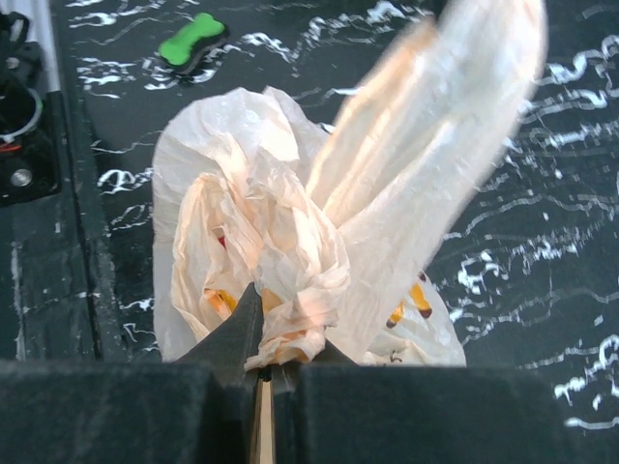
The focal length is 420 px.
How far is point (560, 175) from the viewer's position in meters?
0.44

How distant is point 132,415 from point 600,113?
55.0 cm

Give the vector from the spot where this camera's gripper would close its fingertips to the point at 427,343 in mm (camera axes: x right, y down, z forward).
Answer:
(83, 44, 101)

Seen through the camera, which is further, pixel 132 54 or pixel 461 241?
pixel 132 54

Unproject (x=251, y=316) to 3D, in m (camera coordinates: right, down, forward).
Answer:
(-0.015, 0.022, 0.106)

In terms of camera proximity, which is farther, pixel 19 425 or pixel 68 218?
pixel 68 218

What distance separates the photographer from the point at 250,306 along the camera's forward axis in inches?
4.52

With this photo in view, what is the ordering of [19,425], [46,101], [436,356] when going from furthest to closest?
1. [46,101]
2. [436,356]
3. [19,425]

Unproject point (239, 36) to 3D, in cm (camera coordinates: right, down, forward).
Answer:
(-8.1, -22.5, 47.7)

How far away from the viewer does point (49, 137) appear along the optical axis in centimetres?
42.6

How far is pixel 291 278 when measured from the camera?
0.11 metres

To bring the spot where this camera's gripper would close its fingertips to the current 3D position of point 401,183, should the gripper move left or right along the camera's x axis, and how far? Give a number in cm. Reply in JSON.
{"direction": "right", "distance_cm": 4.4}

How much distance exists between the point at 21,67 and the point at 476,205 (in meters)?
0.52

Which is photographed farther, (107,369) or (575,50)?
(575,50)

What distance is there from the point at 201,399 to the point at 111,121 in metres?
0.47

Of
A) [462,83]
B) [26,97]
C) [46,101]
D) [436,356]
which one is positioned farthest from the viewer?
[46,101]

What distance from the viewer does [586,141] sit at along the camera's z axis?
0.45 metres

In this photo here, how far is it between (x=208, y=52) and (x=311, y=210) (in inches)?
16.29

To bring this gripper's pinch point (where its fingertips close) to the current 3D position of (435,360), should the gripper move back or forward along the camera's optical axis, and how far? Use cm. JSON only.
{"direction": "forward", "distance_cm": 10.5}

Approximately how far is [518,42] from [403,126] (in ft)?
0.12

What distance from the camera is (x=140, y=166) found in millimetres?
422

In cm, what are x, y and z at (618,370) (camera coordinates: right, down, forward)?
(26.5, 12.0, 38.1)

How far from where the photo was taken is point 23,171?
40.9 cm

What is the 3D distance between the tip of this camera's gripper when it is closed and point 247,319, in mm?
45

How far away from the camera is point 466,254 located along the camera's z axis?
1.335 feet

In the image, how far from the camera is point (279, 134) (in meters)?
0.26

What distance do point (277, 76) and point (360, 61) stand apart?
0.308ft
